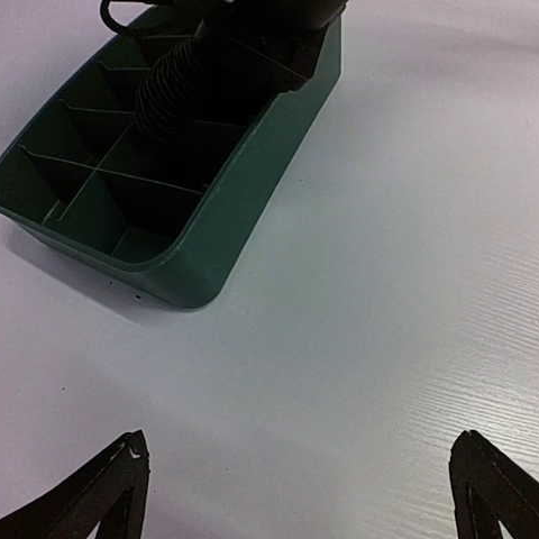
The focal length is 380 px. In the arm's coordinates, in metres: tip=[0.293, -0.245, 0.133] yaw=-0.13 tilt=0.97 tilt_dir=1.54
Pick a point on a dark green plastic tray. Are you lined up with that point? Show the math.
Dark green plastic tray: at (162, 221)
Spot straight below the gripper: (329, 461)
Offset right in the picture ≈ -0.118 m
Offset up in the picture ≈ 0.161 m
Picture right, in the arm's axes = (cos(yaw), sin(yaw)) = (cos(-0.13), sin(-0.13)) = (0.992, -0.130)
Picture up, in the arm's axes = (-sin(yaw), cos(yaw)) = (0.130, 0.992)
Move = offset right * picture right + offset up * picture up = -0.118 * (0.992, -0.130) + 0.161 * (0.130, 0.992) = (-0.096, 0.175) m
New position = tip + move = (0.293, -0.245) + (-0.096, 0.175) = (0.197, -0.070) m
Distance to move = sqrt((-0.096)^2 + 0.175^2) = 0.200 m
Lined up (within 0.02 m)? 0.200 >= 0.02, so no
